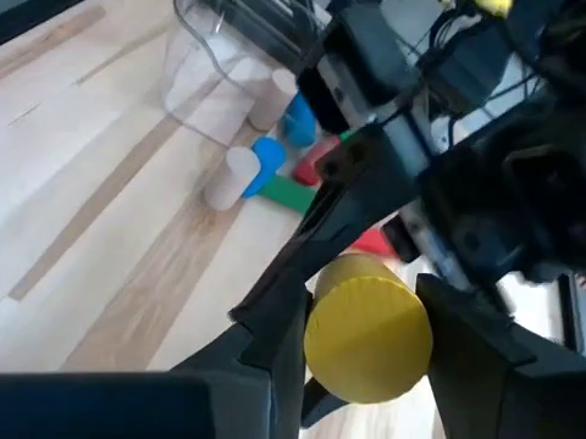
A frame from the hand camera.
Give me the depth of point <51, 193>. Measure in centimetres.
The camera is 30.5 centimetres from point <51, 193>.
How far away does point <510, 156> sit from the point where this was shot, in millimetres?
133 millimetres.
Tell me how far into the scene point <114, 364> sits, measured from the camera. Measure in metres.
I'd estimate 0.274 metres.
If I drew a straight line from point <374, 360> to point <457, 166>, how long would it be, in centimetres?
My estimate is 8.5 centimetres.
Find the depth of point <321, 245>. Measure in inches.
Looks like 5.2 inches.
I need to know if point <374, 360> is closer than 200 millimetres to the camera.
Yes.
